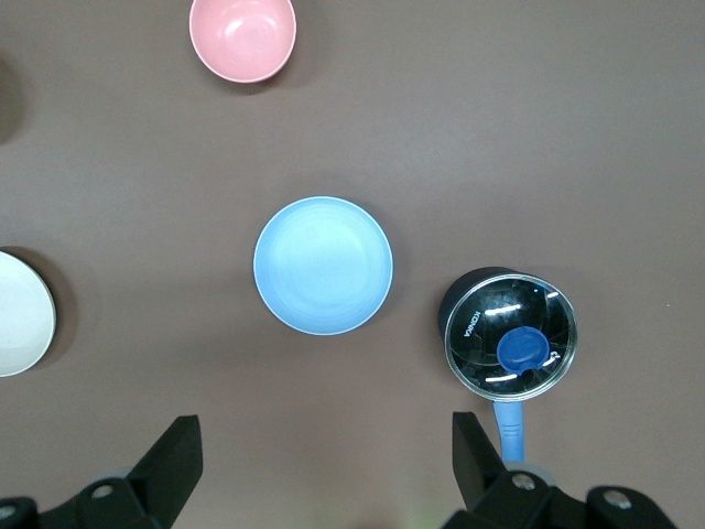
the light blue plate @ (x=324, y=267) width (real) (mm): 201
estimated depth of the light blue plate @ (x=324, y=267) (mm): 628
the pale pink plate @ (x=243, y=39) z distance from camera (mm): 580
